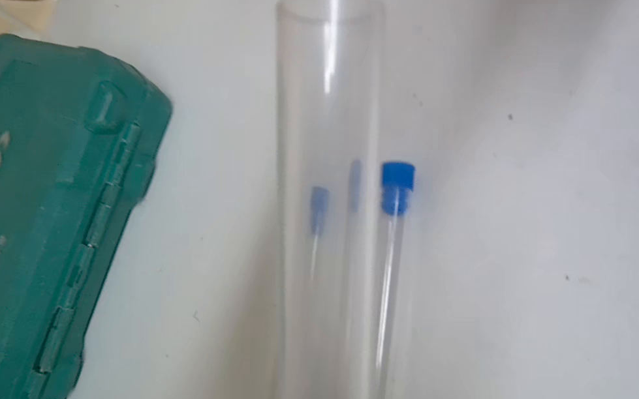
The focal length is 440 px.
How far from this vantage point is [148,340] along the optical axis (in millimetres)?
256

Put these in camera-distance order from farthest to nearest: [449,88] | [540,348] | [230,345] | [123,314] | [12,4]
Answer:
[12,4] > [123,314] > [230,345] > [449,88] > [540,348]

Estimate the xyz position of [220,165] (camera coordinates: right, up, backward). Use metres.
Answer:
(-0.058, 0.018, -0.261)

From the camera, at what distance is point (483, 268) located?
17.5 cm

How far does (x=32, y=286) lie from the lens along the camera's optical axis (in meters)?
0.243

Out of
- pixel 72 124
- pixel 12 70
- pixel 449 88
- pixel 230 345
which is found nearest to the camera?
pixel 449 88

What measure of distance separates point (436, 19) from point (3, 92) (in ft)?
0.941

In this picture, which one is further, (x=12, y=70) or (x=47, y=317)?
(x=12, y=70)

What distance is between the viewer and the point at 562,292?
0.523ft

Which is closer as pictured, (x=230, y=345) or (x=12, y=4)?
(x=230, y=345)

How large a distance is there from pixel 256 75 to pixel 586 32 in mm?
170

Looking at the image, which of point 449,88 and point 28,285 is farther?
point 28,285

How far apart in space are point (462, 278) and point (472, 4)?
12.0cm

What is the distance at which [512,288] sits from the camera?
16.8 cm

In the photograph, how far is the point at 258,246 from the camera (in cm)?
23.3

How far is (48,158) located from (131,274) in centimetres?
7.9

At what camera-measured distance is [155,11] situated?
33.1cm

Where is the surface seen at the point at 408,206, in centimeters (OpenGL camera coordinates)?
(4.0, -0.3, -19.6)

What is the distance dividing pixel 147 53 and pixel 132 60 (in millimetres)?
16

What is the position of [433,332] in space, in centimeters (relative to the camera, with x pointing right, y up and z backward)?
(4.7, -5.2, -17.9)

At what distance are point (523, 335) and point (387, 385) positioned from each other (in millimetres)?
58

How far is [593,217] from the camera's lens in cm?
16.0

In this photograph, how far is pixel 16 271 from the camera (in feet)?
0.793
